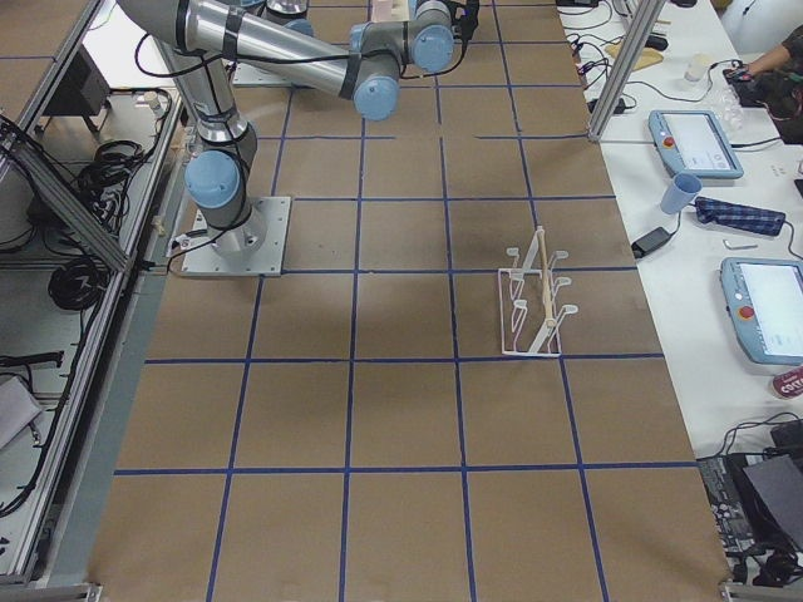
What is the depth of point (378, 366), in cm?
105.7
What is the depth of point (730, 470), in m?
0.940
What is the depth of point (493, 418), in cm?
99.5
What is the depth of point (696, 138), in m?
1.476
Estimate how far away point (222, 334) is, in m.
1.094
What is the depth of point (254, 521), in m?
0.901
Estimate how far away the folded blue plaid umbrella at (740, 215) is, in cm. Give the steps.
Edges: (697, 206), (784, 224)
True size ≈ 24.4 cm
Apparent size = √((784 − 697)² + (224 − 206)²) = 89 px
Focal length ≈ 460 px
Depth = focal length × true size / apparent size = 460 × 24.4 / 89 = 126.1 cm
